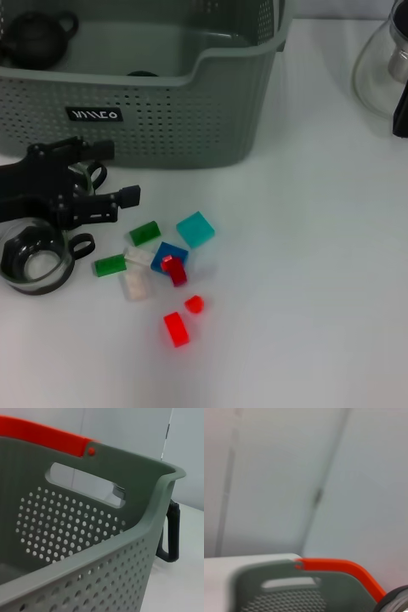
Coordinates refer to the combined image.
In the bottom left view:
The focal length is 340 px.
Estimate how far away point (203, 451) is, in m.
0.914
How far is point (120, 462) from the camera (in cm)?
36.1
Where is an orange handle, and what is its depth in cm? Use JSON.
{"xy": [31, 433], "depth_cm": 40.6}
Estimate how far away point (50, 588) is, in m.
0.171
